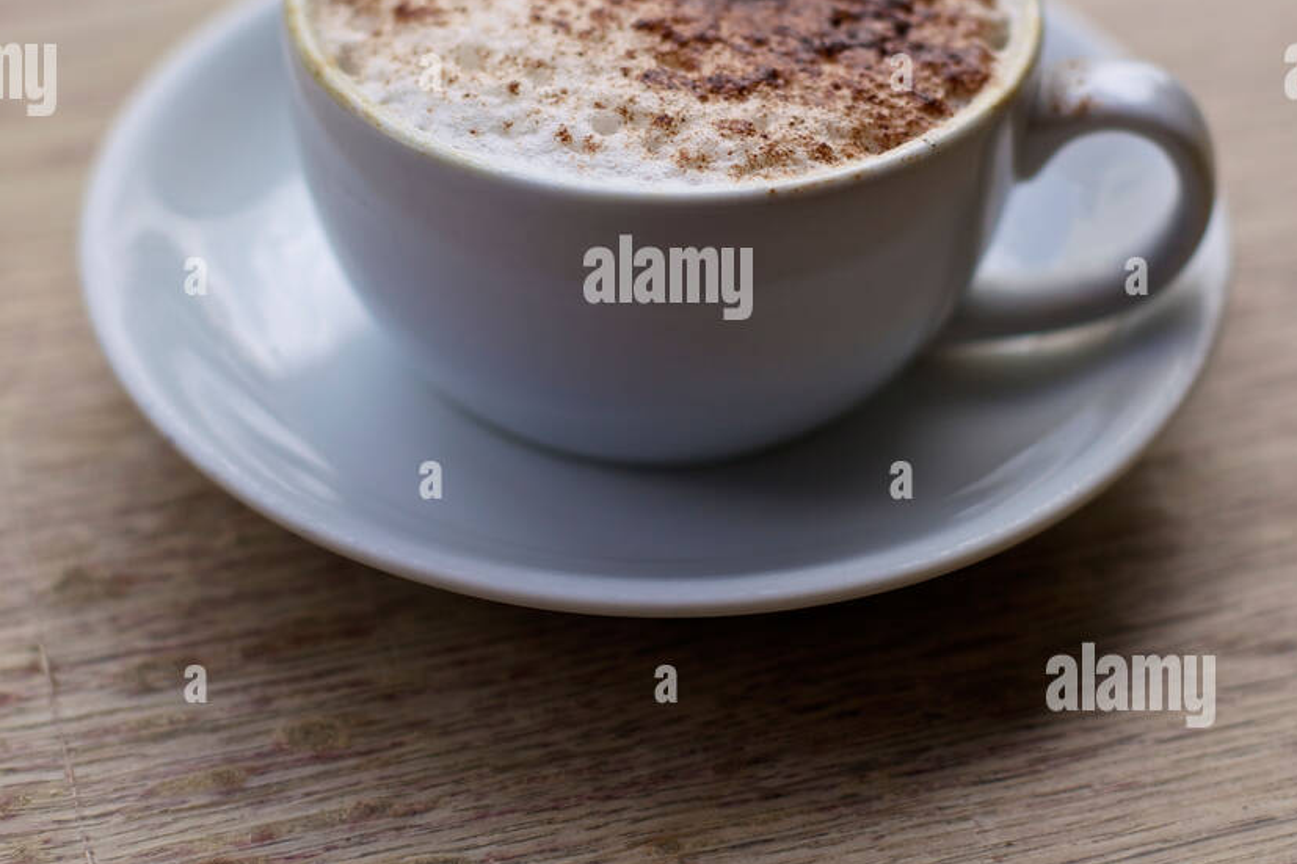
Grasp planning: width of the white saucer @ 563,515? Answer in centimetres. 14.8 cm
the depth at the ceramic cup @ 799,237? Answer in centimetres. 34.3 cm
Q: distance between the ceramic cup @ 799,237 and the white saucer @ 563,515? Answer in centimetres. 5.3 cm
